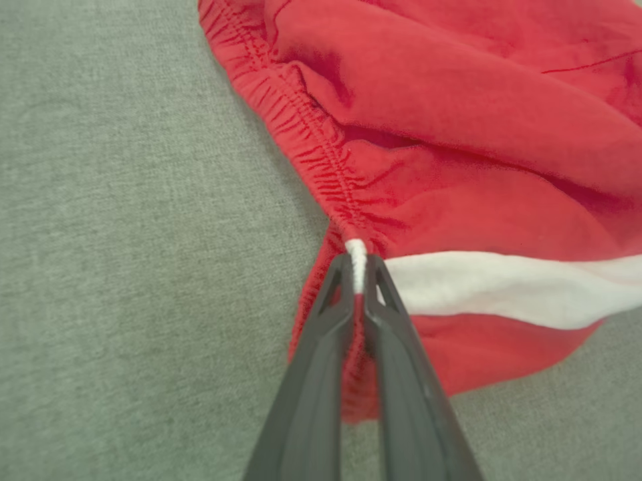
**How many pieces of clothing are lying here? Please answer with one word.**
One

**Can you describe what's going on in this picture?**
A red piece of clothing with a gathered, elastic-looking edge and a white stripe lies loosely folded on a grey-green surface. Dark gripper fingers reach in from the bottom of the view, with their tips together at the gathered edge of the fabric.

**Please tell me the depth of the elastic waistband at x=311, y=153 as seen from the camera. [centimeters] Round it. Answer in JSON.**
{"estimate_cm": 12}

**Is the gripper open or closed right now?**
The gripper looks closed, with its fingertips together at the edge of the red fabric.

